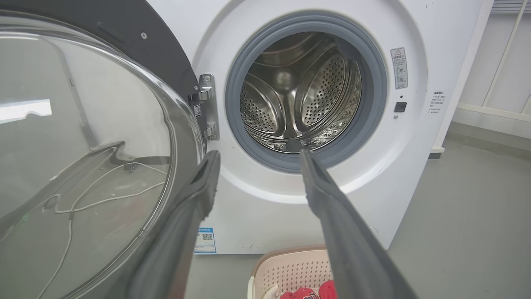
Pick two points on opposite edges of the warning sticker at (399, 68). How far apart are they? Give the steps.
Actual size ≈ 8.1 cm
Edges: (397, 48), (402, 87)
Size in pixels = sqrt((402 - 397)^2 + (87 - 48)^2) = 39 px
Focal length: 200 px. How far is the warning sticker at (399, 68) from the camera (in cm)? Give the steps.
Distance from the camera = focal length * actual size / size in pixels = 200 * 8.1 / 39 = 41.5 cm
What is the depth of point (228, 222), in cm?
55.8
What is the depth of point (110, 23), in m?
0.22
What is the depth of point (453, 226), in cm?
74.1
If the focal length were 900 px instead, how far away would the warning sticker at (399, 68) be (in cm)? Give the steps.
Distance from the camera = focal length * actual size / size in pixels = 900 * 8.1 / 39 = 186.9 cm
